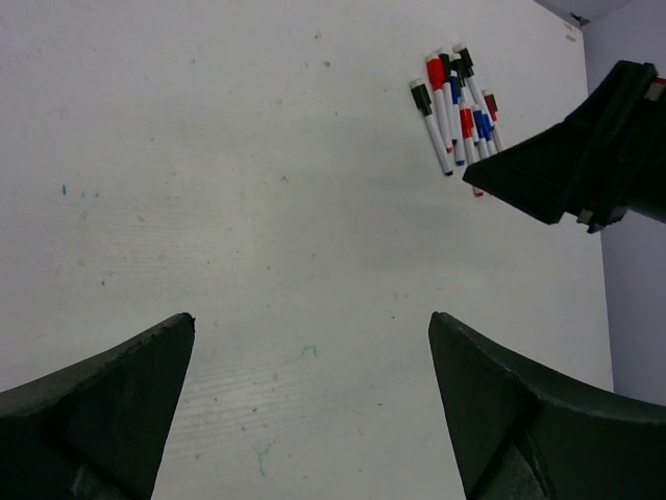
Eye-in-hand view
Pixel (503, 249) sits five hundred twelve millimetres from the camera.
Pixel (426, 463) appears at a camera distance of four hundred nine millimetres.
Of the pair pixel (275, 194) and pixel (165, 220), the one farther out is pixel (275, 194).
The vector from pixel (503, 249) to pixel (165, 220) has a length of four hundred three millimetres.
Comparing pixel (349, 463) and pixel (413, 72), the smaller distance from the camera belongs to pixel (349, 463).
